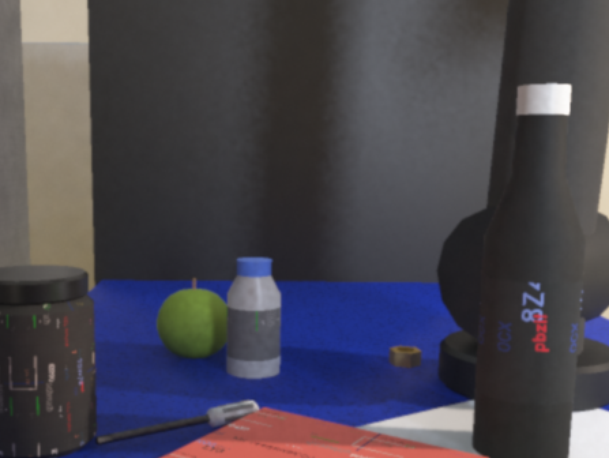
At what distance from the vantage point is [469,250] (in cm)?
60.6

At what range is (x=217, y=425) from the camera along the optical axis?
1.715ft

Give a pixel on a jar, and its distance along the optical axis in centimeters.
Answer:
(32, 361), 44.3 centimeters

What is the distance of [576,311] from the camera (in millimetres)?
472

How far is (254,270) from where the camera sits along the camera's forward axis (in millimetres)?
646

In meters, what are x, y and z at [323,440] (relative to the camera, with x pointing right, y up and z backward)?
(0.012, -0.135, -0.479)

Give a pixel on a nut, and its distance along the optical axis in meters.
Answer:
(405, 356), 0.693 meters

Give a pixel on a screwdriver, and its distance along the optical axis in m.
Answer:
(210, 419), 0.519 m

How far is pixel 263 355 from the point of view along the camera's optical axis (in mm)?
647

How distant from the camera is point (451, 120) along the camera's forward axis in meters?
1.156

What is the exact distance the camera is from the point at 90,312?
47.5cm

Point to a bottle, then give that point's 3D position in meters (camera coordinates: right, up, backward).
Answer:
(254, 321), at (-0.043, -0.078, -0.642)

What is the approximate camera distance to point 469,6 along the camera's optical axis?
1.142 metres
